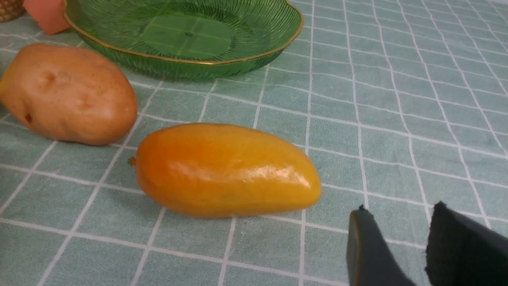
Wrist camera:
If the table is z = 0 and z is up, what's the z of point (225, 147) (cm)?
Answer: About 5.6 centimeters.
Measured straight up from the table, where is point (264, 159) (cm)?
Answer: About 5.2 centimeters.
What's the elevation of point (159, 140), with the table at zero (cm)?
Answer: About 5.0 centimeters.
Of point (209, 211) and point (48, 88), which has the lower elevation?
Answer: Point (209, 211).
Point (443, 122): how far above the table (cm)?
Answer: About 0.0 centimeters.
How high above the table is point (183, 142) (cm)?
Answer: About 5.4 centimeters.
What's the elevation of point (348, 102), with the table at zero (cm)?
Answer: About 0.0 centimeters.
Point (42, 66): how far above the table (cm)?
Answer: About 5.8 centimeters.
